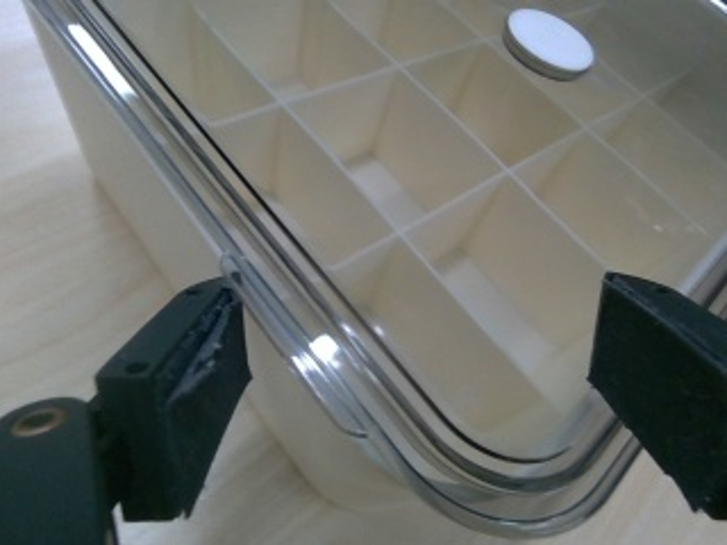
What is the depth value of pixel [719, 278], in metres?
Approximately 0.122 metres
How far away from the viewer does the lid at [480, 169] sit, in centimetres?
Approximately 18.8 centimetres
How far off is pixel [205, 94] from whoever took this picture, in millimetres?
Approximately 203 millimetres
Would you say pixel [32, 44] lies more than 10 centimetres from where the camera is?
Yep
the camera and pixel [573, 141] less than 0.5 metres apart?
Yep
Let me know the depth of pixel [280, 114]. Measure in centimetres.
Approximately 17.1 centimetres
